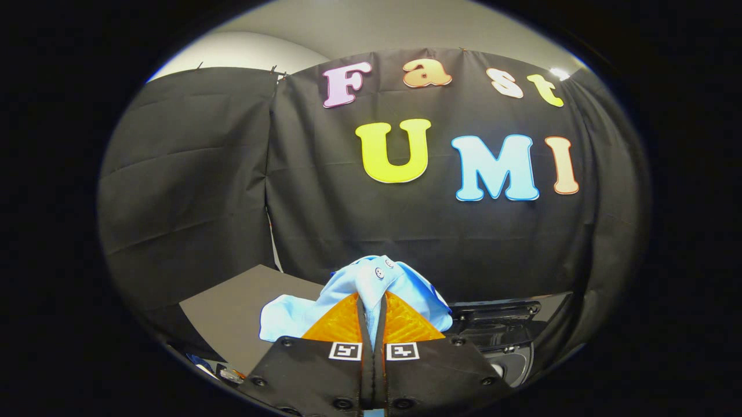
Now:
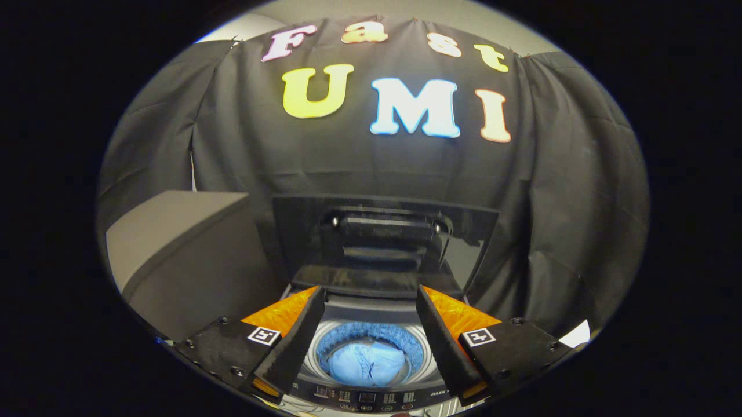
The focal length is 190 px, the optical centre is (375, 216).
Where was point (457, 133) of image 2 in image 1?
[536, 195]
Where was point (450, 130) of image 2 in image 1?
[531, 193]
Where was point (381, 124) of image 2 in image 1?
[466, 190]
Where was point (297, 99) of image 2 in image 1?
[378, 160]
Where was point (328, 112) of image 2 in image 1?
[413, 177]
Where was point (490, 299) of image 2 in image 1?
[545, 334]
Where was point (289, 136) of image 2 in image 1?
[376, 202]
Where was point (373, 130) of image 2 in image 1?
[459, 197]
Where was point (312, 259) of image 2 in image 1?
hidden
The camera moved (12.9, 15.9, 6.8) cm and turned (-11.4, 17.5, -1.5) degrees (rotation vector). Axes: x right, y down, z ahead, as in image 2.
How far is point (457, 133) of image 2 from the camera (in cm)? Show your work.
In image 1: (536, 195)
Lens distortion: too large to triangulate
Depth by eye ≈ 63.2 cm
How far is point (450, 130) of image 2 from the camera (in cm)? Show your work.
In image 1: (531, 193)
Lens distortion: too large to triangulate
Depth by eye ≈ 63.0 cm
